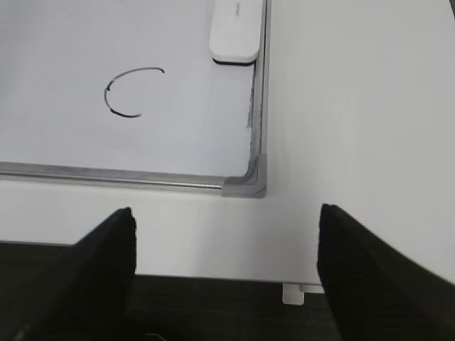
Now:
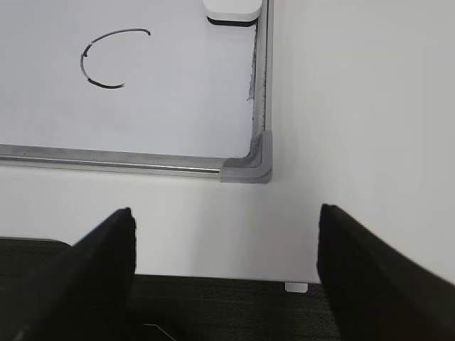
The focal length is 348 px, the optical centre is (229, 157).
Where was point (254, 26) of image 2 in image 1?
[252, 66]
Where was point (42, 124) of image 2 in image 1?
[71, 147]
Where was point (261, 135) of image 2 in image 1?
[257, 157]
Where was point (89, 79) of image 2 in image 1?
[111, 110]
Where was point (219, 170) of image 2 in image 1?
[221, 187]
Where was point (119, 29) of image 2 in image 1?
[136, 66]
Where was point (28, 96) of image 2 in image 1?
[59, 123]
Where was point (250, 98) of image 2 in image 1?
[248, 126]
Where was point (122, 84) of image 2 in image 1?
[139, 114]
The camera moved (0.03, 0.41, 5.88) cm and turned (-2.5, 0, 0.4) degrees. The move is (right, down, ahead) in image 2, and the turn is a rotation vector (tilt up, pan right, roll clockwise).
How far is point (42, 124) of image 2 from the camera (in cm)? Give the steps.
In image 1: (71, 147)
Lens distortion: small
Without the rotation = (71, 147) rotated by (2.5, 0, -0.4) degrees = (71, 133)
Disparity in x = 71 - 42 = 29 px
Pixels from centre = 71 - 229 = -158 px
Depth = (focal length × move right - pixels from centre × move ahead) / disparity = (348 × 0.03 - (-158) × 5.88) / 29 = (10.44 - (-929.04)) / 29 = 939.48 / 29 = 32.4 cm
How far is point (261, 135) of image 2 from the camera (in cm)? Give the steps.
In image 1: (257, 157)
Lens distortion: small
Without the rotation = (257, 157) rotated by (2.5, 0, -0.4) degrees = (257, 142)
Disparity in y = 142 - 135 = 7 px, too small to triangulate
Depth by eye ≈ 31.8 cm
